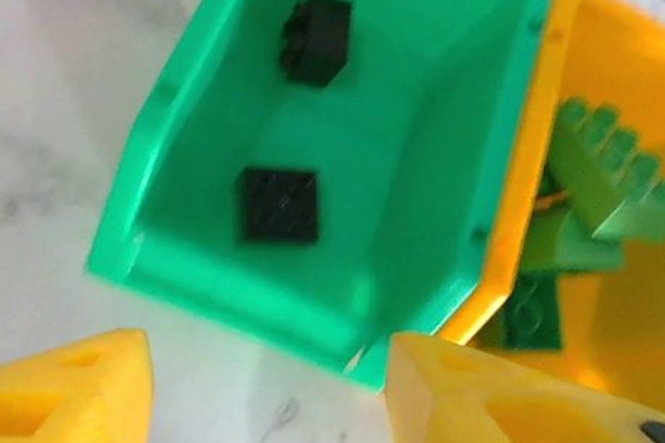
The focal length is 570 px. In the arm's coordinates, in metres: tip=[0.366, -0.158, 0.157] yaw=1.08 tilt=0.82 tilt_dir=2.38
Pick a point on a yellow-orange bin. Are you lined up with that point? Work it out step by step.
Yellow-orange bin: pixel (648, 330)
Where the gripper would land, going straight down: (171, 346)
Gap right in the image ≈ 0.195 m
Gap up in the image ≈ 0.008 m
Image right, in the arm's axes = (cos(yaw), sin(yaw)) = (cos(1.08), sin(1.08)) = (0.471, 0.882)
Image up, in the arm's axes = (-sin(yaw), cos(yaw)) = (-0.882, 0.471)
Move = gap right × image right + gap up × image up = 0.195 × (0.471, 0.882) + 0.008 × (-0.882, 0.471) = (0.085, 0.176) m
New position = tip + move = (0.366, -0.158) + (0.085, 0.176) = (0.451, 0.018) m
Distance to move = √(0.085² + 0.176²) = 0.195 m
Lined up (within 0.02 m)? 0.195 ≥ 0.02, so no
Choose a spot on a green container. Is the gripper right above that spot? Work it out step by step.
Green container: pixel (407, 137)
Where the gripper would land, going straight down: (171, 346)
Gap right in the image ≈ 0.107 m
Gap up in the image ≈ 0.098 m
Image right, in the arm's axes = (cos(yaw), sin(yaw)) = (cos(1.08), sin(1.08)) = (0.471, 0.882)
Image up, in the arm's axes = (-sin(yaw), cos(yaw)) = (-0.882, 0.471)
Move = gap right × image right + gap up × image up = 0.107 × (0.471, 0.882) + 0.098 × (-0.882, 0.471) = (-0.036, 0.141) m
New position = tip + move = (0.366, -0.158) + (-0.036, 0.141) = (0.330, -0.017) m
Distance to move = √((-0.036)² + 0.141²) = 0.146 m
Lined up (within 0.02 m)? 0.146 ≥ 0.02, so no
